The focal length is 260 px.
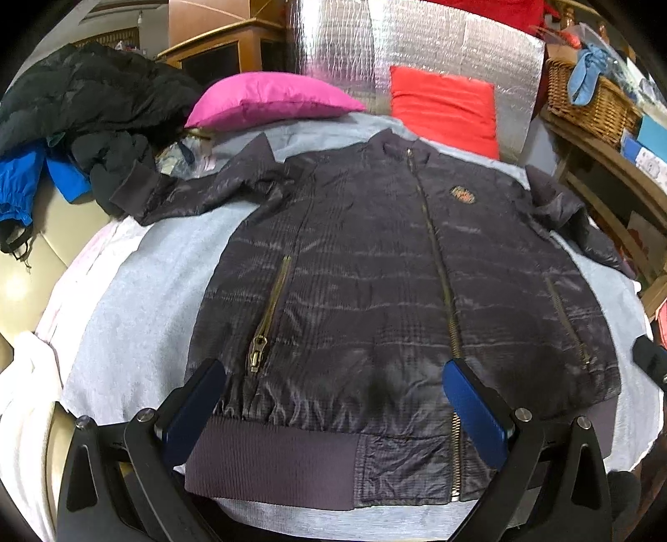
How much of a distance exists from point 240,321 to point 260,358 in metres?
0.045

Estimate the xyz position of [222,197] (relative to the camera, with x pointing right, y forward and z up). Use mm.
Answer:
(-168, 347, 135)

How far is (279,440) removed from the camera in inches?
6.17

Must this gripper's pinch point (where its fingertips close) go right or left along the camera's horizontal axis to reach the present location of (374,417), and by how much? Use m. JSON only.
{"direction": "right", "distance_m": 0.029}

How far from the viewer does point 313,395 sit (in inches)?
6.68

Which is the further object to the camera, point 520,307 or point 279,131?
point 279,131

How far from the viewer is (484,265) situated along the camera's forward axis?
0.262 metres

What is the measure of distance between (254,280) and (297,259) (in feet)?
0.172

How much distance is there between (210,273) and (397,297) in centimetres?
20.8

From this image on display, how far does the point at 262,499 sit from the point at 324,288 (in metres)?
0.196

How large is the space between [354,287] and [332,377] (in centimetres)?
9.8

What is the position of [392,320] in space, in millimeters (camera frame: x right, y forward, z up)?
(50, 216, -29)

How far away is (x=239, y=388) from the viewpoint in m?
0.178

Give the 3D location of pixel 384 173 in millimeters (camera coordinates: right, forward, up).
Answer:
(92, 427, 204)

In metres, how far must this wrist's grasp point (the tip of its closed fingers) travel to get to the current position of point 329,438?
0.076

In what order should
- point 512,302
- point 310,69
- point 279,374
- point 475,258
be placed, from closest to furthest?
point 279,374 < point 512,302 < point 475,258 < point 310,69

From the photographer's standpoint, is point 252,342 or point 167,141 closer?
point 252,342

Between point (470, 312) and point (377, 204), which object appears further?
point (377, 204)

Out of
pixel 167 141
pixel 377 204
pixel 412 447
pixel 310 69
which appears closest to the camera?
pixel 412 447

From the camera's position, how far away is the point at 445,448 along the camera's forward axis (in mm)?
146

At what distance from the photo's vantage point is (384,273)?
0.849 ft

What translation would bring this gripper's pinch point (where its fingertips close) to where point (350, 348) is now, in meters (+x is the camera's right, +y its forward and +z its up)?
(0.013, 0.066, -0.014)

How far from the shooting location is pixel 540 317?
20.9cm

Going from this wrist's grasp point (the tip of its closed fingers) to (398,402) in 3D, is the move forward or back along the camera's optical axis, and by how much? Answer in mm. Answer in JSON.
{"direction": "forward", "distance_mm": 35}

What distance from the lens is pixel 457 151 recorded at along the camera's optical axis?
23.10 inches

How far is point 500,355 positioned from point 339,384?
13.6 centimetres

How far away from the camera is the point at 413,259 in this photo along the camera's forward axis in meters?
0.272
